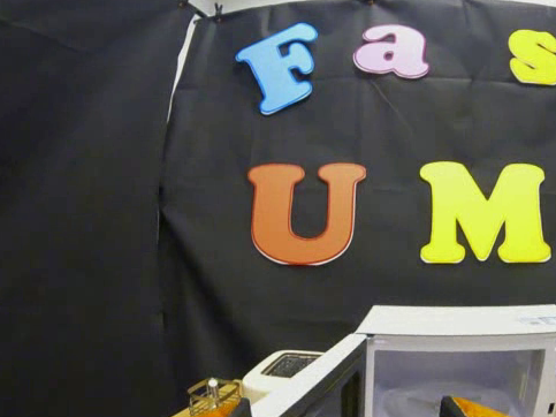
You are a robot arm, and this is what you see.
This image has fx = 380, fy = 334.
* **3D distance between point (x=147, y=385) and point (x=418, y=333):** 30.2in
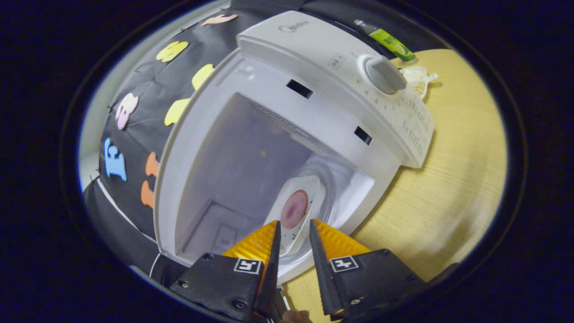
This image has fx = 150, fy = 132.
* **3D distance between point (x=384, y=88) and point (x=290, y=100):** 3.3in
